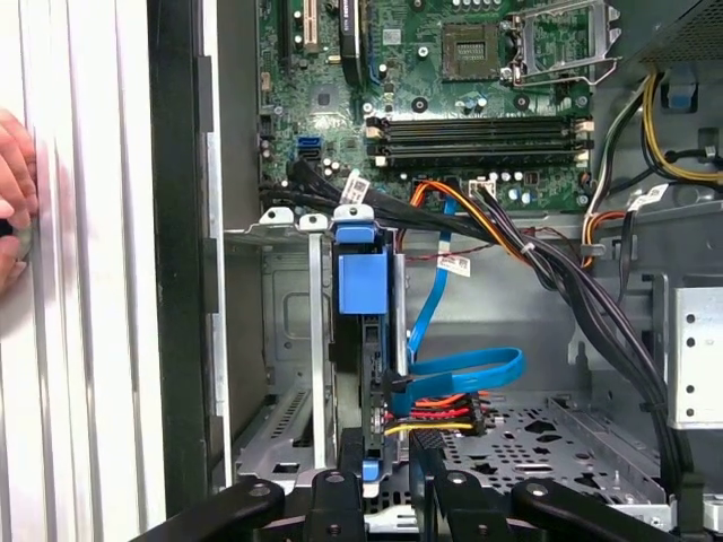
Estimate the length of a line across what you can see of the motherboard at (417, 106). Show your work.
Actual size ≈ 24.4 cm
Opposite edges: (261, 106), (590, 106)
Size in pixels = 590 - 261 = 329 px
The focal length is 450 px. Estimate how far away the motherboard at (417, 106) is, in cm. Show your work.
Distance = focal length * actual size / size in pixels = 450 * 24.4 / 329 = 33.4 cm
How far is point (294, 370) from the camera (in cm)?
35.5
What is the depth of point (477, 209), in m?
0.282
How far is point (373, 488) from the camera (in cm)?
20.0
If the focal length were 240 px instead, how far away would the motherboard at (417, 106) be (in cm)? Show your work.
Distance = focal length * actual size / size in pixels = 240 * 24.4 / 329 = 17.8 cm
